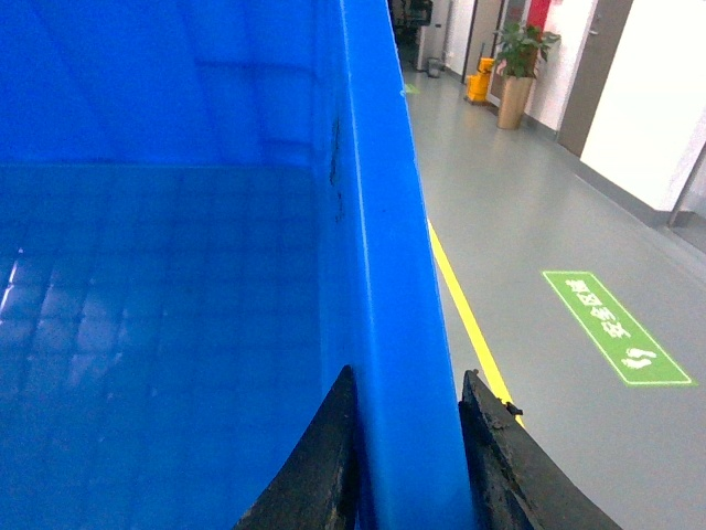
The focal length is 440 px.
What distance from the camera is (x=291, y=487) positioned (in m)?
0.07

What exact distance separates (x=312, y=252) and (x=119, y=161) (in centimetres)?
13.6

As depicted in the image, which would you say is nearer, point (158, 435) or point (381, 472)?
point (381, 472)

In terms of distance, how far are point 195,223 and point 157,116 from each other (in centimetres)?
6.2

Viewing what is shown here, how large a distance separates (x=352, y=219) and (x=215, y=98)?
0.18 meters

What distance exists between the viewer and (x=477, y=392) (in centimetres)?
8.3

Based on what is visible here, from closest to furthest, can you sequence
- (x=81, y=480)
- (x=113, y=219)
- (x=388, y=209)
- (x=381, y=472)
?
(x=381, y=472)
(x=388, y=209)
(x=81, y=480)
(x=113, y=219)

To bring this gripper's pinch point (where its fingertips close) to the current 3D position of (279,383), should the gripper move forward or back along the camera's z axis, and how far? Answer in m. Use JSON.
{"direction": "forward", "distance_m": 0.124}

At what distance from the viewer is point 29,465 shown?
20.1 cm

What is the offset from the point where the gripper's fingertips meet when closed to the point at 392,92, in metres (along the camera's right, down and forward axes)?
(-0.001, -0.067, 0.005)

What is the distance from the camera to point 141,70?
216 mm

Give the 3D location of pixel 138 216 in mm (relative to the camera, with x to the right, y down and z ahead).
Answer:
(-130, -34, 263)

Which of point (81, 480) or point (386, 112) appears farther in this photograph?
point (81, 480)

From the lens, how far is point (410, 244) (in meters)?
0.09

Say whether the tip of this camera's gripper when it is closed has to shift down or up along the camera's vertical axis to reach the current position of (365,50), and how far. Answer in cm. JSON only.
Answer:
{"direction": "up", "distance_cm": 8.0}

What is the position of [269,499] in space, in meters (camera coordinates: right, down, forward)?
(-0.013, 0.032, 0.064)

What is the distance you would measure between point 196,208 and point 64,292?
8.4cm

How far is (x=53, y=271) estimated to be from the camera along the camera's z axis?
246mm

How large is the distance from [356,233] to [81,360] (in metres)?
0.20

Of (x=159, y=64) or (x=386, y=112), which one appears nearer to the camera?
(x=386, y=112)

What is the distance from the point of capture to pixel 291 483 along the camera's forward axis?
66 millimetres

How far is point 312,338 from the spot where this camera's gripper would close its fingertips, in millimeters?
141

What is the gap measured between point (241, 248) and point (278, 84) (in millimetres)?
92

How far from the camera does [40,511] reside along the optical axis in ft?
0.62

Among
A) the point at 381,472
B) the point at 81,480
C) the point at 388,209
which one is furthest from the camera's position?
the point at 81,480

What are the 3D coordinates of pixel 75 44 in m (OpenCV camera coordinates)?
(-0.130, -0.106, 0.203)

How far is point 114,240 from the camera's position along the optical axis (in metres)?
0.26
